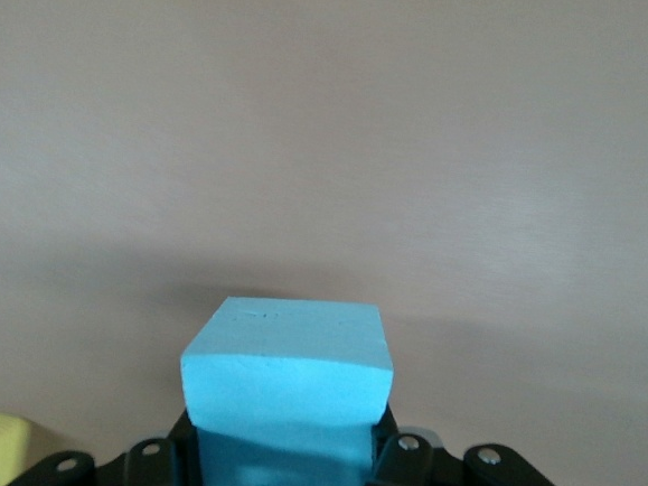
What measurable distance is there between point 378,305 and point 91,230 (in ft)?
0.673

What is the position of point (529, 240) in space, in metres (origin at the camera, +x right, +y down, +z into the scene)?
(0.132, -0.002, 0.278)

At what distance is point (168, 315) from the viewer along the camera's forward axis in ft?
0.965

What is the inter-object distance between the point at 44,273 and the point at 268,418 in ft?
0.834

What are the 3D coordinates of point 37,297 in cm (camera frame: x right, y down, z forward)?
(-20.2, 3.8, 30.1)

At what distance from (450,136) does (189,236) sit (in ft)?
0.611

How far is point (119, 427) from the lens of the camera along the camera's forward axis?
11.61 inches

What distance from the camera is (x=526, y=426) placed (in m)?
0.276

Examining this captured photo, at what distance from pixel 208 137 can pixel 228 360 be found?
0.208m

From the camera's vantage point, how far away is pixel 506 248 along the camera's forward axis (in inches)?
10.99

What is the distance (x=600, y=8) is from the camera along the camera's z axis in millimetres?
277

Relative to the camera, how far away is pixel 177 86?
0.296m

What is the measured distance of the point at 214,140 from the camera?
0.294 meters

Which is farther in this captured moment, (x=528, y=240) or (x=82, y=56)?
(x=82, y=56)

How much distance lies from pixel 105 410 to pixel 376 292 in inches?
8.02

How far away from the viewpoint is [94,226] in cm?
29.9

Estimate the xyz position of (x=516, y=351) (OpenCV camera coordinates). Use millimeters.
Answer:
(123, 69, 277)

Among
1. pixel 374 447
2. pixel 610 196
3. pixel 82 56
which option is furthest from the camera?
pixel 82 56

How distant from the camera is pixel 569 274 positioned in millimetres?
276

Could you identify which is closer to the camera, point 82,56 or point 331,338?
point 331,338

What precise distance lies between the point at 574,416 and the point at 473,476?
0.720 ft

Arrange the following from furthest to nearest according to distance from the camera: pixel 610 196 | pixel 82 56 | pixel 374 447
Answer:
1. pixel 82 56
2. pixel 610 196
3. pixel 374 447
